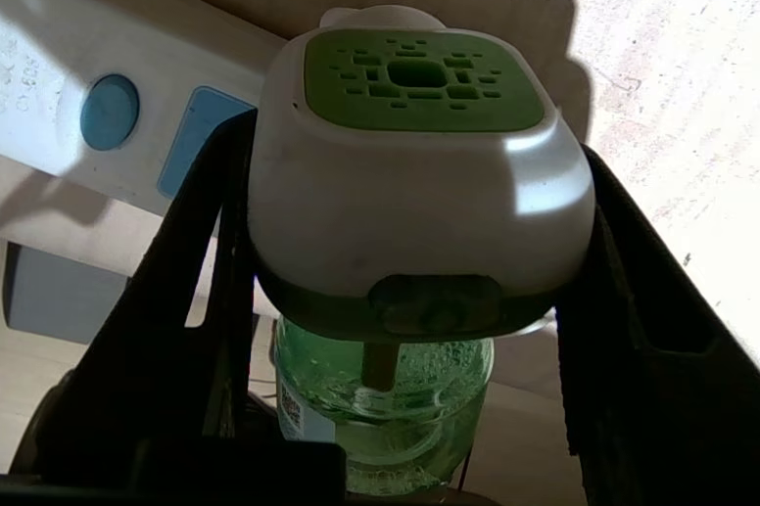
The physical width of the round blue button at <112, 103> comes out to 1.5 centimeters.
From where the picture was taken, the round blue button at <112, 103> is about 16.2 centimeters away.
